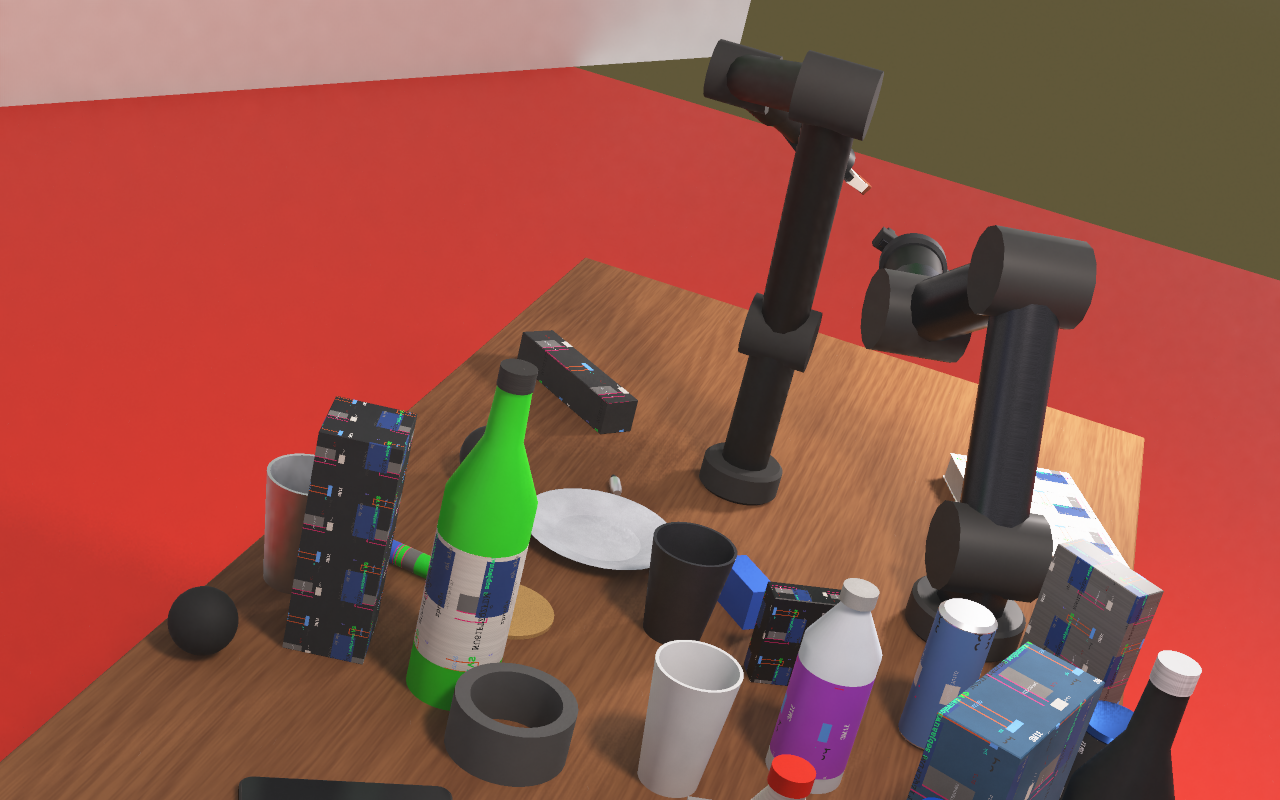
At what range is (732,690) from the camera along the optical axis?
4.592 feet

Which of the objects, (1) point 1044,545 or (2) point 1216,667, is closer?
(1) point 1044,545

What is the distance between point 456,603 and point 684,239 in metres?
3.53

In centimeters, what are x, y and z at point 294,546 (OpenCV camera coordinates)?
(-30.1, 12.8, 155.8)

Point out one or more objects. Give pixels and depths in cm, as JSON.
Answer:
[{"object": "ball", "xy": [203, 620], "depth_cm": 144.0}, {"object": "can", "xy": [947, 665], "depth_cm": 154.7}]

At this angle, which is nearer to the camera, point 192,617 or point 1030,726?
point 1030,726

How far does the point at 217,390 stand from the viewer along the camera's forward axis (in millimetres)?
3463

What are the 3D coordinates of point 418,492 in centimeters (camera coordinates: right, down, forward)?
(-22.4, 9.3, 180.4)

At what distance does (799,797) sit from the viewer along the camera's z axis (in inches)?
45.98

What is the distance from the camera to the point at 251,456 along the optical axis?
3.26 m

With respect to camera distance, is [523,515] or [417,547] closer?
[523,515]

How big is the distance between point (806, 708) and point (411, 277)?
2.88 meters

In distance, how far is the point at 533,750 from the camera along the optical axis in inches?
55.01

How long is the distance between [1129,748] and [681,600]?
0.50m

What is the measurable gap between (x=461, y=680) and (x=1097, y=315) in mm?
3987

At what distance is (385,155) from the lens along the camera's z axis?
195.91 inches

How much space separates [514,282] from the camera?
14.203 ft

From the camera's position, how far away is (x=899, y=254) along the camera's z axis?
6.636ft
